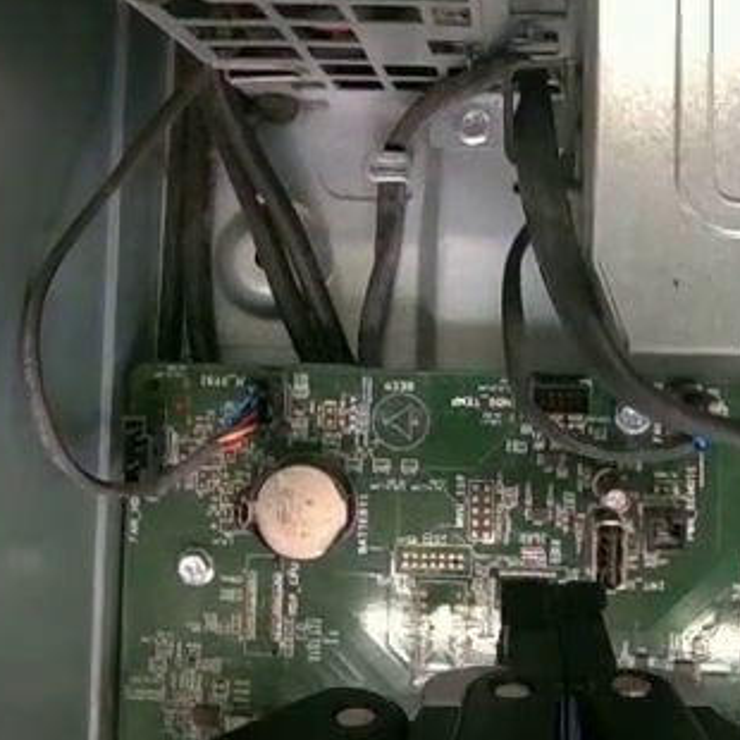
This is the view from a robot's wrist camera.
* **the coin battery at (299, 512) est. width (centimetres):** 2.0
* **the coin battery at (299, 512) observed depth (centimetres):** 20.0
